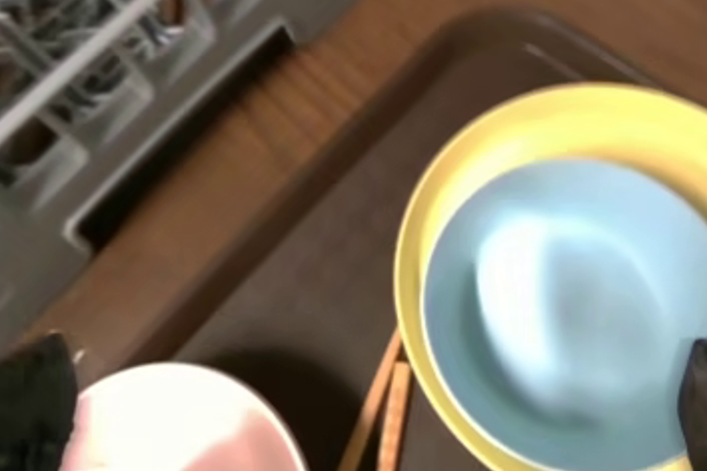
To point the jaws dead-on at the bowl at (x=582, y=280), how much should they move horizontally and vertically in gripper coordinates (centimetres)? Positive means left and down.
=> (-9.3, 9.7)
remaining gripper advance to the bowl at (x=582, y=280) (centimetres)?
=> 16.7
